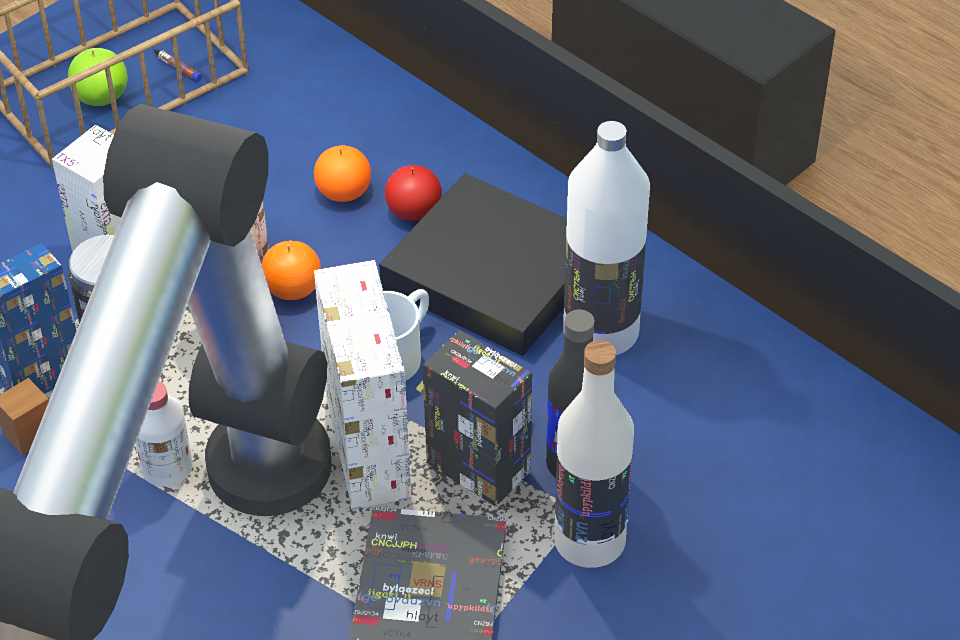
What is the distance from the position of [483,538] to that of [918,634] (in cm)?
45.8

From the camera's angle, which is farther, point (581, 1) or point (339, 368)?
point (581, 1)

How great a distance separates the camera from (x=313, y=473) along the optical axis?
221.8 centimetres

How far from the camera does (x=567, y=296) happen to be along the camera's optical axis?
233.8 cm

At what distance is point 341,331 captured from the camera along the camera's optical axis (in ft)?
6.945

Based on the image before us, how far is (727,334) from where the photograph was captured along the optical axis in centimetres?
239.4

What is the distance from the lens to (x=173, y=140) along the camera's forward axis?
1.793 m

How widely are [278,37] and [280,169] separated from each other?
25.3cm

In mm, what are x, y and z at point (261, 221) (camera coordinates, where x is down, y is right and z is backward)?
(-115, -255, -2421)

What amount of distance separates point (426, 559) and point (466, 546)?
0.045 m

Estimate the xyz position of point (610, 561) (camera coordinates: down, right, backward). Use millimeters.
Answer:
(254, 137, -2178)

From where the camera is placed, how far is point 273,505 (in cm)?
220.6

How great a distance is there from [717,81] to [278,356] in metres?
1.444

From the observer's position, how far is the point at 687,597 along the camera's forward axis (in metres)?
2.151

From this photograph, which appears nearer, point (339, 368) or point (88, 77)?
point (339, 368)

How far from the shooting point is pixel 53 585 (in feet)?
5.344

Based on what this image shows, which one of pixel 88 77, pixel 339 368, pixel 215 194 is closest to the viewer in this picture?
pixel 215 194
